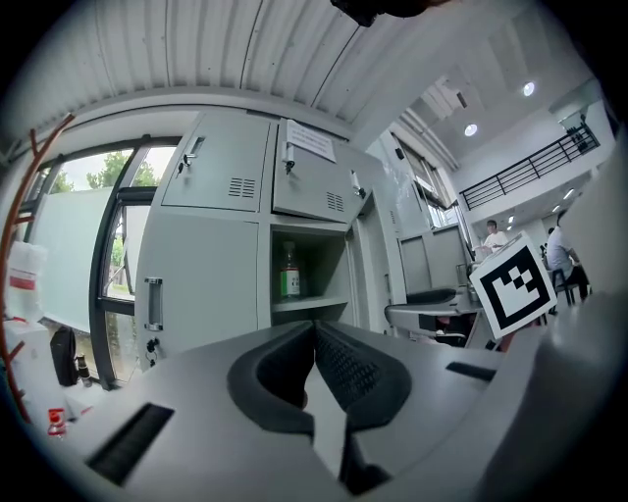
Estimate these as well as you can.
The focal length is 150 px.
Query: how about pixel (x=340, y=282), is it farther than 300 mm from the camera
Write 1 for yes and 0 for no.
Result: 1
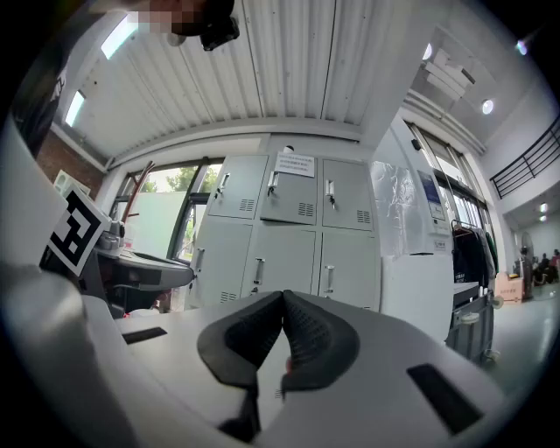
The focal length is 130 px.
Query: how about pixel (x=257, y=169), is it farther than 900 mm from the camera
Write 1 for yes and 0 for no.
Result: 0
